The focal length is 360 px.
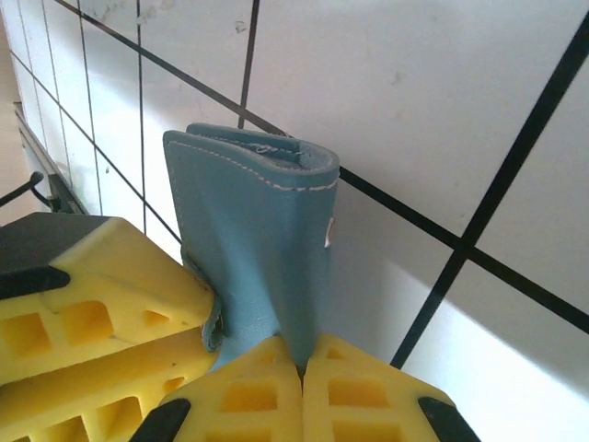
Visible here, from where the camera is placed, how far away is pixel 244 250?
0.088 meters

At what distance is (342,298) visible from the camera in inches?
5.23

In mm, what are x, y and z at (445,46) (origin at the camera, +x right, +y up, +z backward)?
(36, 42, -85)

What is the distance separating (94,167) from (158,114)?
0.163m

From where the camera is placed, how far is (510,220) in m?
0.085

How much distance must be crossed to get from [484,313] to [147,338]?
0.287 feet

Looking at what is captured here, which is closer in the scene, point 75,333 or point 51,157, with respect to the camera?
point 75,333

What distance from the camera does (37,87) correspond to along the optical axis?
16.54 inches

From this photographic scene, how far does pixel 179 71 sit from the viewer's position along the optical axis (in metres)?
0.178

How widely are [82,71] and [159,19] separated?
0.490ft

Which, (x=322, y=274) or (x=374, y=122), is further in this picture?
(x=374, y=122)

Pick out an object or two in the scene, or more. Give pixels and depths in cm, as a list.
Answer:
- wallet (258, 239): 7.9 cm

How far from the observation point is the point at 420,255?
0.105m

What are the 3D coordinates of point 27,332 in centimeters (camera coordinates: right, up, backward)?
(-6.0, -2.4, -8.0)

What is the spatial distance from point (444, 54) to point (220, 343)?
0.328 ft

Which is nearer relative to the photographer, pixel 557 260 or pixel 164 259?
pixel 557 260

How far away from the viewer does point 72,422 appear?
9.2 centimetres

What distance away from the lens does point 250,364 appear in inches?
2.98
